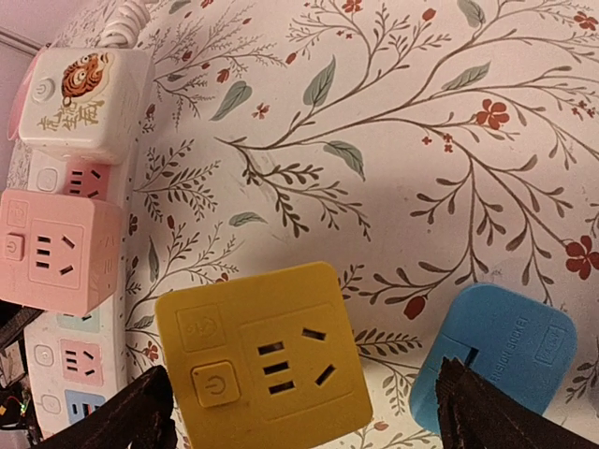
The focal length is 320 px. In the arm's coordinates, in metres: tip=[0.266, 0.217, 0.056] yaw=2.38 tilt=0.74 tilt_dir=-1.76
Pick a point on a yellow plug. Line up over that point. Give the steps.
Yellow plug: at (260, 354)
Where the gripper would land: (305, 386)
Gap right in the image ~ -0.009 m
Gap up in the image ~ 0.014 m
Image right, in the arm's axes = (cos(yaw), sin(yaw)) = (cos(2.38), sin(2.38)) = (-0.724, 0.690)
Image up, in the arm's axes = (-sin(yaw), cos(yaw)) = (-0.690, -0.724)
Move = gap right * image right + gap up * image up = -0.009 * (-0.724, 0.690) + 0.014 * (-0.690, -0.724) = (-0.003, -0.016) m
Target = tip + move = (0.266, 0.217) + (-0.003, -0.016) = (0.263, 0.201) m
Distance to move = sqrt((-0.003)**2 + (-0.016)**2) = 0.016 m
Lined up before the move (within 0.02 m)? 0.016 < 0.02, so yes
